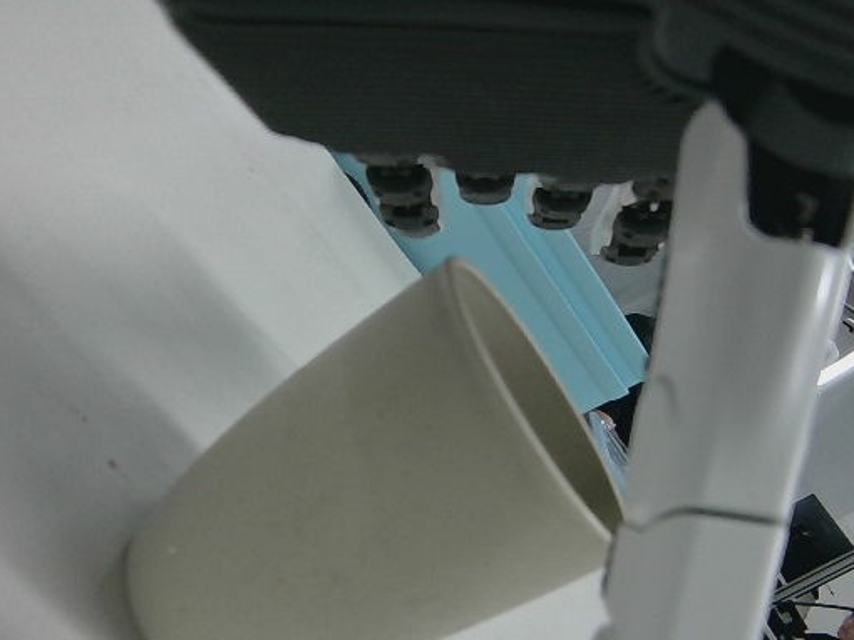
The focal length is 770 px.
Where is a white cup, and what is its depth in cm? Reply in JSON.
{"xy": [417, 486], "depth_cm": 14.7}
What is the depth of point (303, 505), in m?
0.157
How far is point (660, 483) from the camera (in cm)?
8.2
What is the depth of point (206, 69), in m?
0.447
